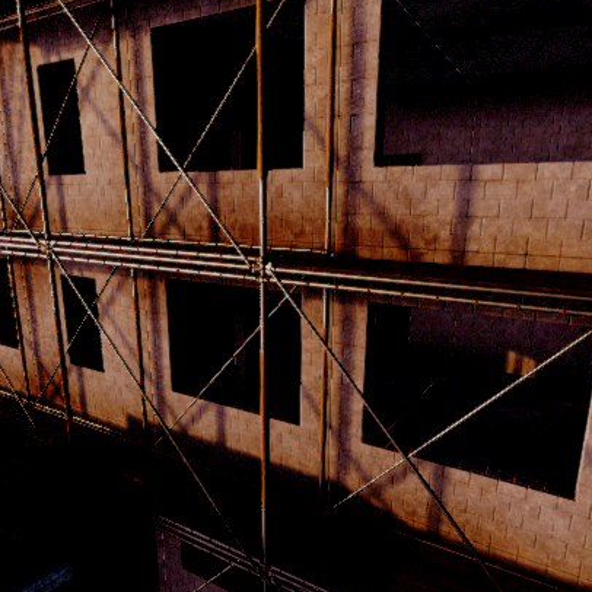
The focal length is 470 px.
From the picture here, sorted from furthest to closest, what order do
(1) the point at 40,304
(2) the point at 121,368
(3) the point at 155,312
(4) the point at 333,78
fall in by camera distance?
(1) the point at 40,304, (2) the point at 121,368, (3) the point at 155,312, (4) the point at 333,78

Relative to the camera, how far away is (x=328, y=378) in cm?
709

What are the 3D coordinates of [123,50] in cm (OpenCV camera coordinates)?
(-287, -409, 839)

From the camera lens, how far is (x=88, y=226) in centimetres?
961

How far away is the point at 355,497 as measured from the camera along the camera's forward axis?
7.13 m

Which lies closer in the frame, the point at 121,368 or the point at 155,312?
the point at 155,312

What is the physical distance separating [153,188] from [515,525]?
305 inches

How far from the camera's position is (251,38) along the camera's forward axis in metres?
9.62

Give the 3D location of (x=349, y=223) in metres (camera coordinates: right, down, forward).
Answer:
(0.76, -0.98, 6.56)

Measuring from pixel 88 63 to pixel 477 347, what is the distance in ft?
38.4

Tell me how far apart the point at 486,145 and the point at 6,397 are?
1398cm

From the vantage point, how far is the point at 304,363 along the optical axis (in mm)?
7302

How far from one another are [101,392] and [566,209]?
9.38m

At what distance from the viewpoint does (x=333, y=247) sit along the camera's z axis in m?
6.75

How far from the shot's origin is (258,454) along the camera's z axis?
8.09 metres

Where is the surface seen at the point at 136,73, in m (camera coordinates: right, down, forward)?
(-2.64, -3.68, 8.31)

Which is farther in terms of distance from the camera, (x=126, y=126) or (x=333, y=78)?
(x=126, y=126)

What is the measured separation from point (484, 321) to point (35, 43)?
1242 centimetres

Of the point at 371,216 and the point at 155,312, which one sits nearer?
the point at 371,216

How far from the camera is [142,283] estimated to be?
9028 mm

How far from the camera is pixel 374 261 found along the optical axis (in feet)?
19.1

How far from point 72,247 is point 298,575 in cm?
563

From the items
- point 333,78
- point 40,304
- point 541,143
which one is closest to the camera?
point 333,78
